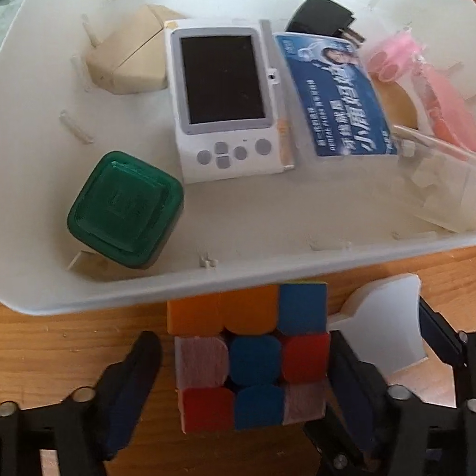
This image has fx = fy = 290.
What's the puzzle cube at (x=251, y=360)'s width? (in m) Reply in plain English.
A gripper closing on the puzzle cube at (x=251, y=360) needs an opening of about 0.018 m.
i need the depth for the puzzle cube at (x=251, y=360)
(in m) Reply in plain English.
The estimated depth of the puzzle cube at (x=251, y=360) from the camera is 0.092 m.
